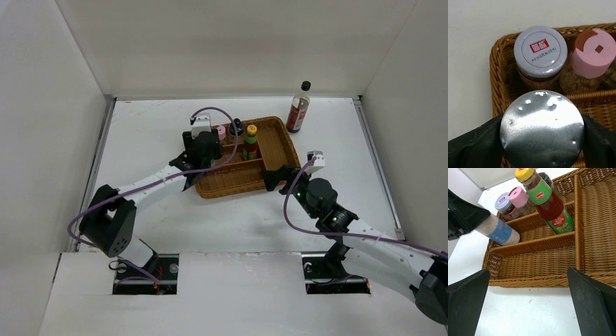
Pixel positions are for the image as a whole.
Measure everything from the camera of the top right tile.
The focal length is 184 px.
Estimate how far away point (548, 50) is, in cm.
20.8
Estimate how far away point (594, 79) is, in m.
0.23
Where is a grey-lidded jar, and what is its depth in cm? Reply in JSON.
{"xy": [541, 49], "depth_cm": 20.8}
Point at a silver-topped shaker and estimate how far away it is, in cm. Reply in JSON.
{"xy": [542, 132], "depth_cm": 11.5}
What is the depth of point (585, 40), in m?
0.20
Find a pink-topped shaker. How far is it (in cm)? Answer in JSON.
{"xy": [594, 53], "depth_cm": 19.6}
